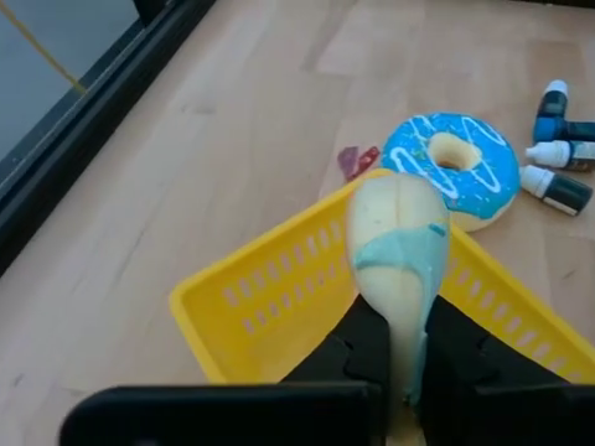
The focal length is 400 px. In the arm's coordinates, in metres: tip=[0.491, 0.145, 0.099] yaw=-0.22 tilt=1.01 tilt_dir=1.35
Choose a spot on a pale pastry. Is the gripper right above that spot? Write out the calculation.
Pale pastry: at (398, 253)
Spot straight below the gripper: (393, 297)
Gap right in the image ≈ -0.001 m
Gap up in the image ≈ -0.003 m
Image right, in the arm's axes = (cos(yaw), sin(yaw)) = (cos(-0.22), sin(-0.22)) = (0.976, -0.218)
Image up, in the arm's axes = (-sin(yaw), cos(yaw)) = (0.218, 0.976)
Move = gap right × image right + gap up × image up = -0.001 × (0.976, -0.218) + (-0.003) × (0.218, 0.976) = (-0.002, -0.003) m
Target = tip + move = (0.491, 0.145) + (-0.002, -0.003) = (0.489, 0.142) m
Distance to move = √((-0.002)² + (-0.003)²) = 0.004 m
Lined up (within 0.02 m)? 0.004 < 0.02, so yes
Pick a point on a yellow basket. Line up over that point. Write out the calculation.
Yellow basket: at (254, 309)
Spot straight below the gripper: (393, 297)
Gap right in the image ≈ -0.056 m
Gap up in the image ≈ 0.031 m (measured parallel to the ground, though from here the point appears below the landing spot)
Image right, in the arm's axes = (cos(yaw), sin(yaw)) = (cos(-0.22), sin(-0.22)) = (0.976, -0.218)
Image up, in the arm's axes = (-sin(yaw), cos(yaw)) = (0.218, 0.976)
Move = gap right × image right + gap up × image up = -0.056 × (0.976, -0.218) + 0.031 × (0.218, 0.976) = (-0.048, 0.042) m
Target = tip + move = (0.491, 0.145) + (-0.048, 0.042) = (0.443, 0.187) m
Distance to move = √((-0.048)² + 0.042²) = 0.064 m
Lined up to begin with (within 0.02 m)? 0.064 ≥ 0.02, so no
